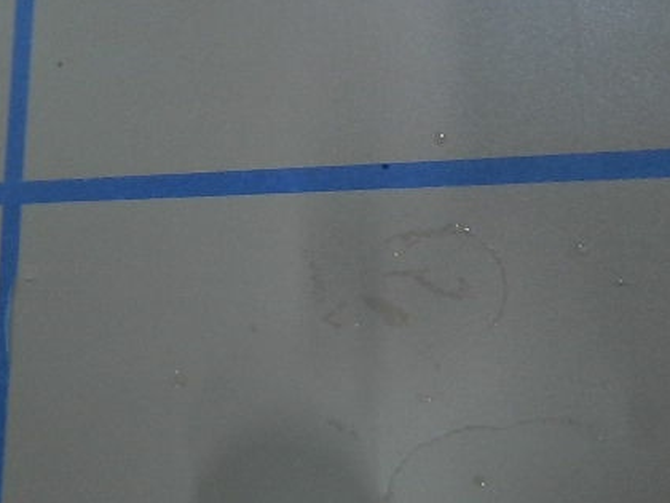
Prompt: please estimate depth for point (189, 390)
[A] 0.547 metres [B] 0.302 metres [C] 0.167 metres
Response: B

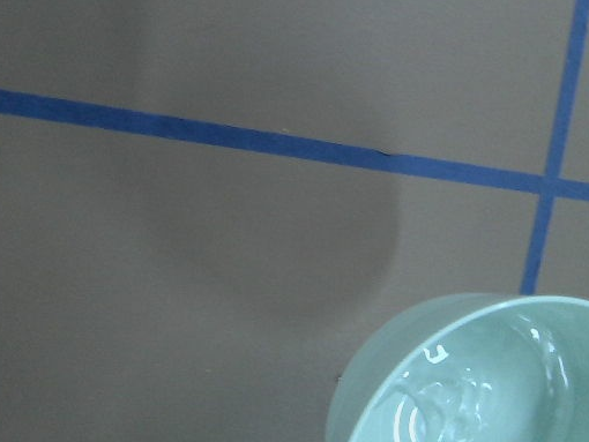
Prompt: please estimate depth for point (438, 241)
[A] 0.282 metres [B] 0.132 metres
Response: A

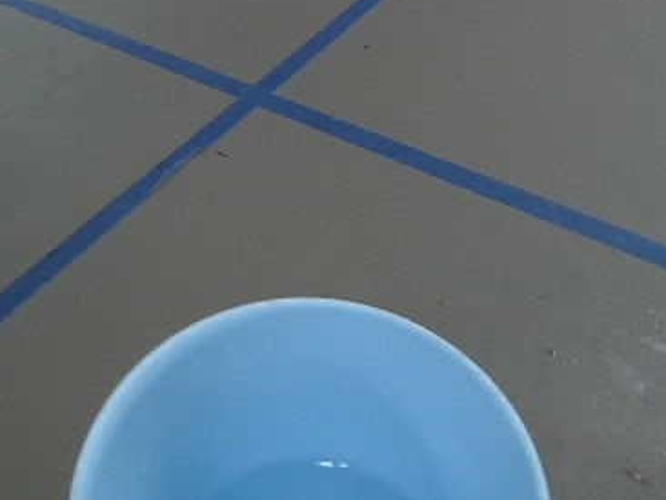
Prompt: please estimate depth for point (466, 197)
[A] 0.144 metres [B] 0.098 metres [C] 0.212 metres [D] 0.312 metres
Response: D

